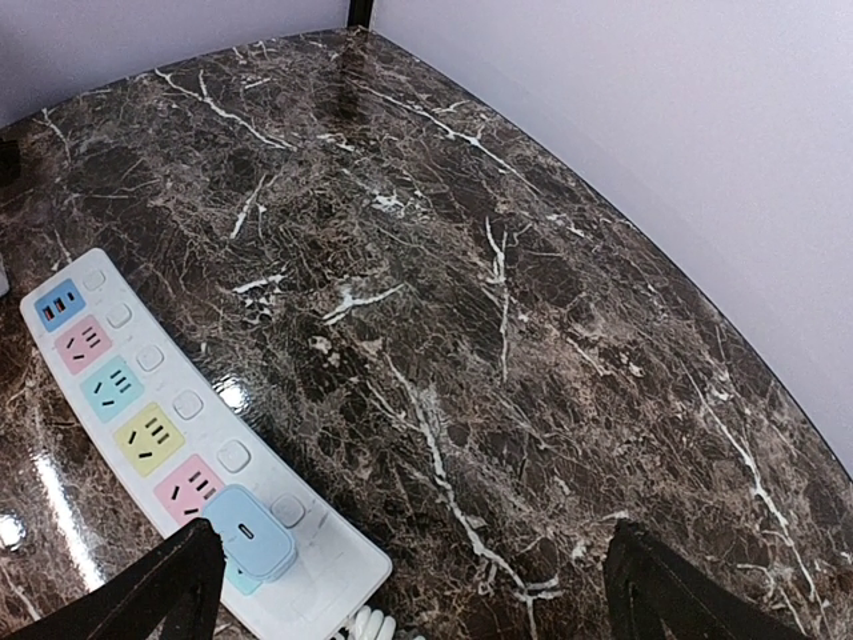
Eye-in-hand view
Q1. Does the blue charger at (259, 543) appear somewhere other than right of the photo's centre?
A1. yes

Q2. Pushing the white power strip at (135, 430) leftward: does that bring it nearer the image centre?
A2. no

